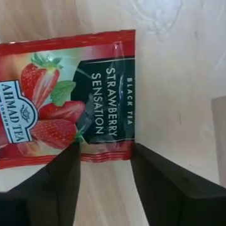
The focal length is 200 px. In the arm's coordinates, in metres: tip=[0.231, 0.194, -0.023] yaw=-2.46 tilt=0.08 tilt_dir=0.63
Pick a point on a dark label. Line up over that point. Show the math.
Dark label: pixel (101, 110)
Going straight down, the gripper lands at: (106, 149)
Error right in the image ≈ -0.004 m
Error up in the image ≈ 0.029 m
Image right, in the arm's axes = (cos(yaw), sin(yaw)) = (cos(-2.46), sin(-2.46)) = (-0.777, -0.630)
Image up, in the arm's axes = (-sin(yaw), cos(yaw)) = (0.630, -0.777)
Move = error right × image right + error up × image up = -0.004 × (-0.777, -0.630) + 0.029 × (0.630, -0.777) = (0.021, -0.020) m
Target = tip + move = (0.231, 0.194) + (0.021, -0.020) = (0.252, 0.174) m
Distance to move = √(0.021² + (-0.020)²) = 0.029 m
Lined up before moving (within 0.02 m)? 0.029 ≥ 0.02, so no
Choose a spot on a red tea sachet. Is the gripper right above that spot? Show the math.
Red tea sachet: pixel (54, 103)
Going straight down, the gripper lands at: (106, 149)
Error right in the image ≈ -0.022 m
Error up in the image ≈ 0.032 m
Image right, in the arm's axes = (cos(yaw), sin(yaw)) = (cos(-2.46), sin(-2.46)) = (-0.777, -0.630)
Image up, in the arm's axes = (-sin(yaw), cos(yaw)) = (0.630, -0.777)
Move = error right × image right + error up × image up = -0.022 × (-0.777, -0.630) + 0.032 × (0.630, -0.777) = (0.037, -0.011) m
Target = tip + move = (0.231, 0.194) + (0.037, -0.011) = (0.268, 0.183) m
Distance to move = √(0.037² + (-0.011)²) = 0.039 m
Lined up (within 0.02 m)? 0.039 ≥ 0.02, so no
